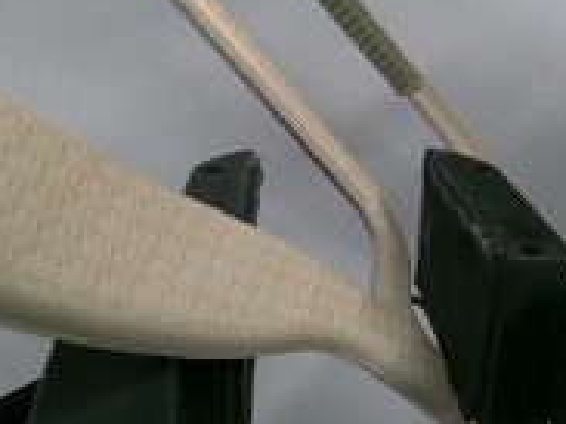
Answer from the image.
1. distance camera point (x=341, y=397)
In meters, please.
0.158 meters
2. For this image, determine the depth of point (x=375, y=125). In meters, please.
0.220 meters
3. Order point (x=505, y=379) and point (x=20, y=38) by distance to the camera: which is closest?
Point (x=505, y=379)
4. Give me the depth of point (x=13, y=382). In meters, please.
0.135 meters
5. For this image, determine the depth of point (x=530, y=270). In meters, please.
0.077 meters
